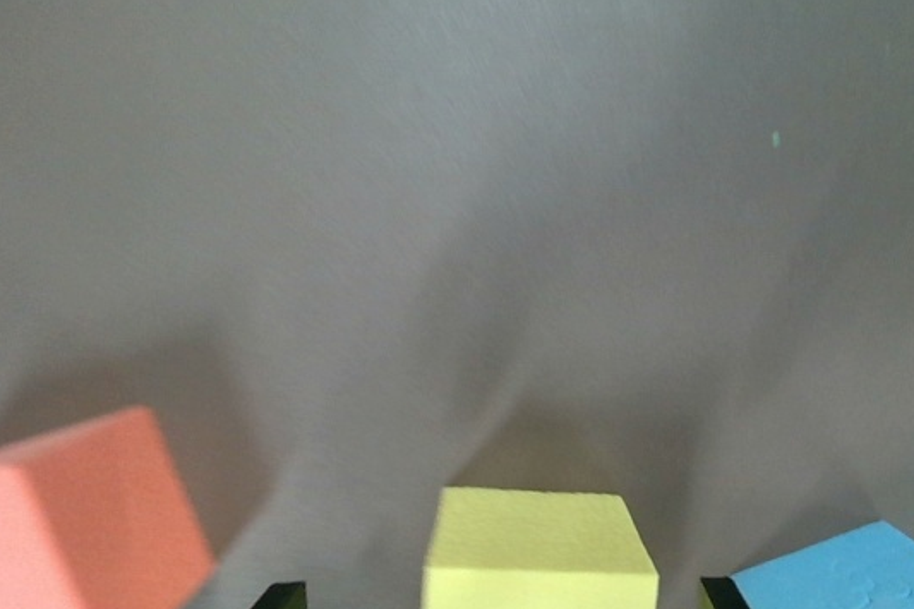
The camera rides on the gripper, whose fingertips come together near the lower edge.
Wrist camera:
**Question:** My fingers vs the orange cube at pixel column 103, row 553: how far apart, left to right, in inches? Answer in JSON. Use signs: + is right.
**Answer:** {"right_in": -4.2}

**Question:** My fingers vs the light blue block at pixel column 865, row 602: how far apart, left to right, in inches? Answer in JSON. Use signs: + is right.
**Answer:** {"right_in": 4.2}

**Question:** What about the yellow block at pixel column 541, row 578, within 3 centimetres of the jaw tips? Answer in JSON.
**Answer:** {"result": true}

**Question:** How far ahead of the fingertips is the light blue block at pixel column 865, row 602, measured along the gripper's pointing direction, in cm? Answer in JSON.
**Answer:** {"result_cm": 3.3}

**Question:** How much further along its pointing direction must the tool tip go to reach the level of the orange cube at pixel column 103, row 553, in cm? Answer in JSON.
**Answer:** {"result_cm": 1.3}

